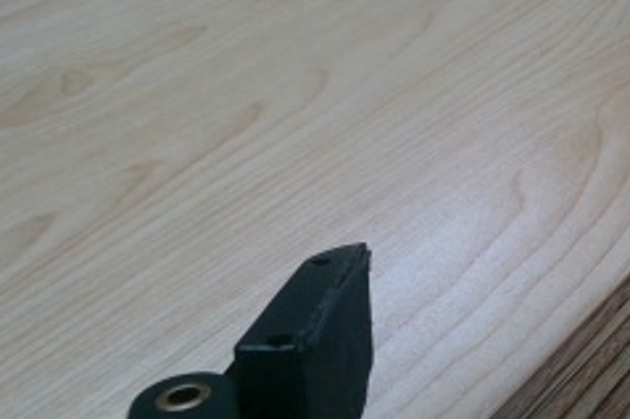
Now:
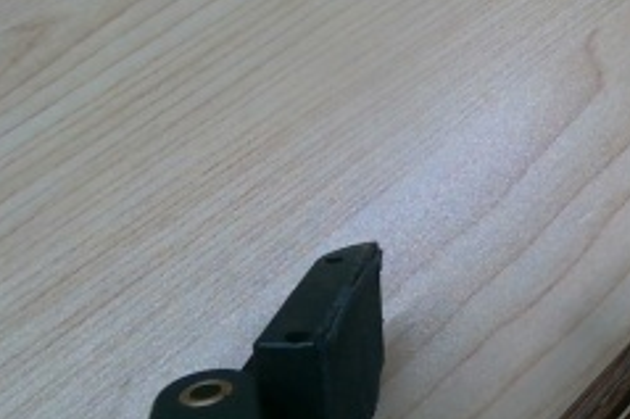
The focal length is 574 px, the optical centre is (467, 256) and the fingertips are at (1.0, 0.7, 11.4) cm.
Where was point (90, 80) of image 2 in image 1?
[182, 202]
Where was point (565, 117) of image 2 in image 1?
[499, 228]
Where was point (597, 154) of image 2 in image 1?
[520, 251]
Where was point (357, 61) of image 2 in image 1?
[361, 191]
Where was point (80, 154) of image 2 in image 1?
[176, 250]
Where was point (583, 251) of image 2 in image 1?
[510, 314]
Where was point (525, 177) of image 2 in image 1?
[473, 266]
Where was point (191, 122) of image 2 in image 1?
[250, 229]
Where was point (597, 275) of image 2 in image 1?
[518, 328]
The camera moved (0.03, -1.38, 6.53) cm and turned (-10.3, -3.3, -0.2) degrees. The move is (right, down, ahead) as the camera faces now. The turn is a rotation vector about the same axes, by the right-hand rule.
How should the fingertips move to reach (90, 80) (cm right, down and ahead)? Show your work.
In image 1: (182, 202)
Lens distortion: small
Without the rotation = (182, 202) rotated by (10.3, 3.3, 0.2) degrees = (214, 97)
Shift in x = 214 - 90 = 124 px
Pixels from centre = 214 - 467 = -253 px
Depth = (focal length * move right - pixels from centre * move ahead) / shift = (574 * 0.03 - (-253) * 6.53) / 124 = (17.22 - (-1652.09)) / 124 = 1669.31 / 124 = 13.5 cm
Right of the camera = (x - centre x) * depth / focal length = (90 - 467) * 13.5 / 574 = -8.9 cm
Down from the camera = (y - centre y) * depth / focal length = (80 - 256) * 13.5 / 574 = -4.1 cm
Offset = (right, down, depth) - fingertips = (-8.9, -4.1, 13.5) - (1.0, 0.7, 11.4) = (-9.9, -4.8, 2.1) cm
Is that point where the fingertips would close? no
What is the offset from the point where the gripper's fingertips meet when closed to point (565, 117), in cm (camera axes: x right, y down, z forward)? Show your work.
In image 1: (499, 228)
Lens distortion: small
Without the rotation = (499, 228) rotated by (10.3, 3.3, 0.2) degrees = (534, 122)
Shift in x = 534 - 565 = -31 px
Pixels from centre = 534 - 467 = 67 px
Depth = (focal length * move right - pixels from centre * move ahead) / shift = (574 * 0.03 - 67 * 6.53) / (-31) = (17.22 - 437.51) / (-31) = -420.29 / (-31) = 13.6 cm
Right of the camera = (x - centre x) * depth / focal length = (565 - 467) * 13.6 / 574 = 2.3 cm
Down from the camera = (y - centre y) * depth / focal length = (117 - 256) * 13.6 / 574 = -3.3 cm
Offset = (right, down, depth) - fingertips = (2.3, -3.3, 13.6) - (1.0, 0.7, 11.4) = (1.3, -4.0, 2.2) cm
Is that point where the fingertips would close? no
